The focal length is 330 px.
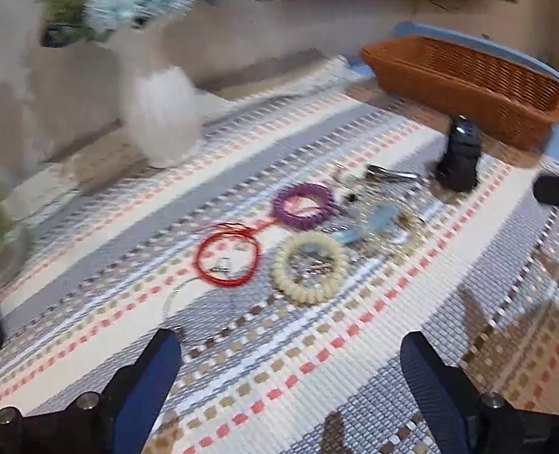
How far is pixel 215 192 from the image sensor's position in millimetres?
316

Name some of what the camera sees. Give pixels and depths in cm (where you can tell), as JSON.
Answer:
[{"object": "brown wicker basket", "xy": [467, 87], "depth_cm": 29.6}, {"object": "silver clip", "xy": [387, 173], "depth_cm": 28.9}, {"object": "cream coil band", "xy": [309, 267]}, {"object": "black watch", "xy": [457, 153], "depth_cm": 24.0}, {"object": "purple coil band", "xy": [304, 205]}, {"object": "red cord bracelet", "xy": [227, 255]}]

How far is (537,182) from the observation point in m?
0.14

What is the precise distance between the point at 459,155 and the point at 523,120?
126 millimetres

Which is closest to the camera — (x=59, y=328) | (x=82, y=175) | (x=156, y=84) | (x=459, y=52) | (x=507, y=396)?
(x=507, y=396)

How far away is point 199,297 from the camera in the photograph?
23.0 centimetres

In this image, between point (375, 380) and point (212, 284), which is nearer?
point (375, 380)

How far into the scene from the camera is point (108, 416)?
0.211ft

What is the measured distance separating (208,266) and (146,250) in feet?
0.22

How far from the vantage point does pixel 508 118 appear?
28.0 centimetres

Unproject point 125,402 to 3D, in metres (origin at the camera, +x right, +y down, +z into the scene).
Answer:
(-0.042, 0.046, 0.071)

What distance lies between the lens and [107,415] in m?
0.06

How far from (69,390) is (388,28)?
0.79 m

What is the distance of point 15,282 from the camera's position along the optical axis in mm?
271

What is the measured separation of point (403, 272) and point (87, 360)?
244 mm

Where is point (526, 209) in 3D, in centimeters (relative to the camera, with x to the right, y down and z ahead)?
(23.0, -2.1, 24.1)

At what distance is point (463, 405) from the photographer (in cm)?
6.5

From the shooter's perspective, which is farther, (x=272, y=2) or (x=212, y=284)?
(x=272, y=2)
